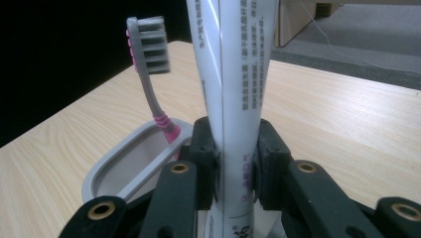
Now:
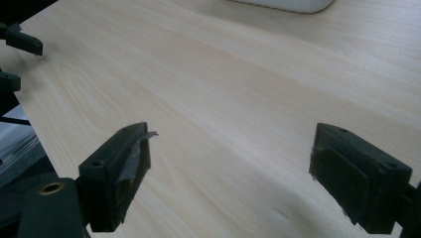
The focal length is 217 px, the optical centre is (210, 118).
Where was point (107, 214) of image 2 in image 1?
on the gripper
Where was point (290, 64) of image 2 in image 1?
out of view
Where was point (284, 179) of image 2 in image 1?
out of view
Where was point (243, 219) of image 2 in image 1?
out of view
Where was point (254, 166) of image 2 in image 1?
out of view
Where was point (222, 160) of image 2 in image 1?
out of view
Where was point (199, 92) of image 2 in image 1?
out of view
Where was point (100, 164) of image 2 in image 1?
on the gripper
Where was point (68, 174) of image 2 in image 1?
out of view
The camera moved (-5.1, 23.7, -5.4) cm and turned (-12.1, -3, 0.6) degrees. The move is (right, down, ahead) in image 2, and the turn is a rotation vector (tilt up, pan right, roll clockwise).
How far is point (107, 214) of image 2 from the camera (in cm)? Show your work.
Match in image 1: it moves with the camera, so can't triangulate
Depth ≈ 6.5 cm
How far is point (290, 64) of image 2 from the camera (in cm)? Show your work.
Match in image 1: out of view, so can't triangulate
Depth ≈ 19.1 cm
